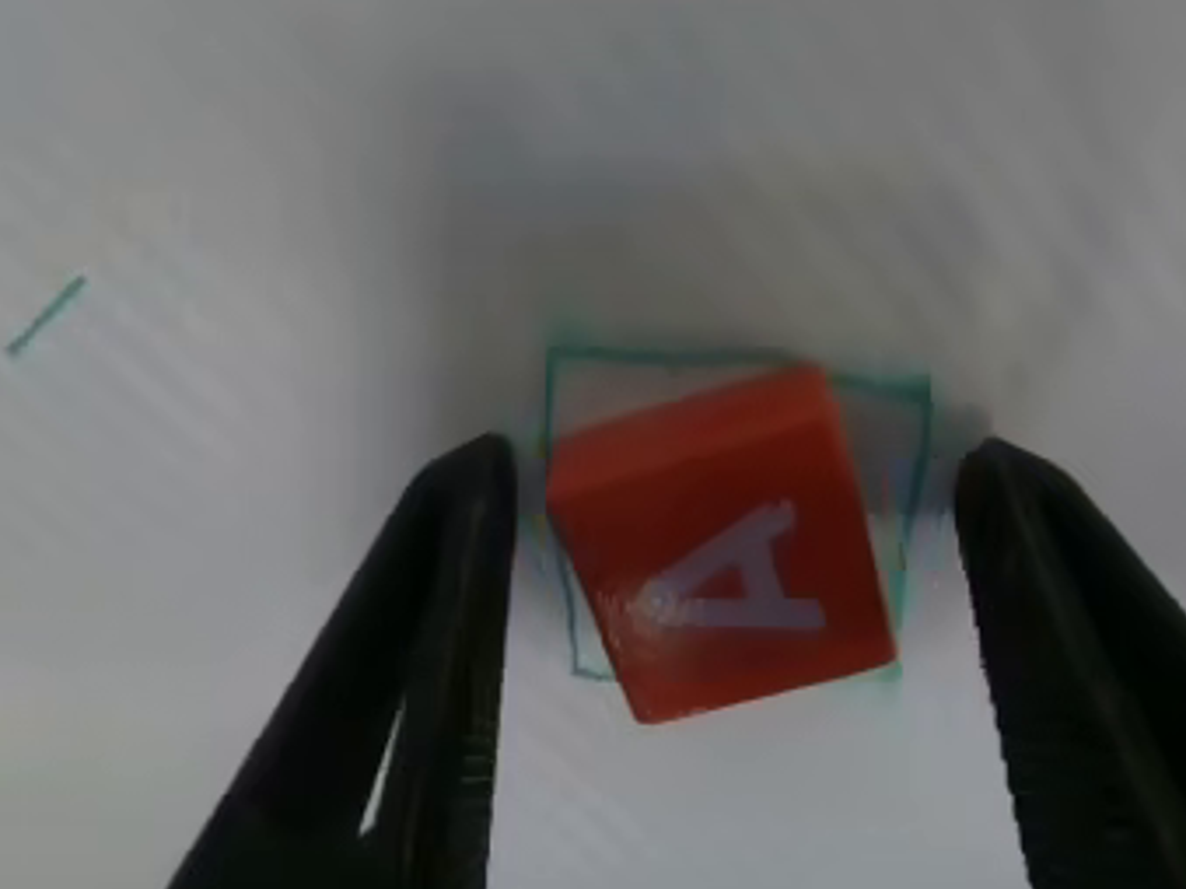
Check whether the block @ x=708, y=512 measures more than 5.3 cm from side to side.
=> Nope.
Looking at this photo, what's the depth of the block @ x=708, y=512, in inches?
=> Approximately 4.3 in.
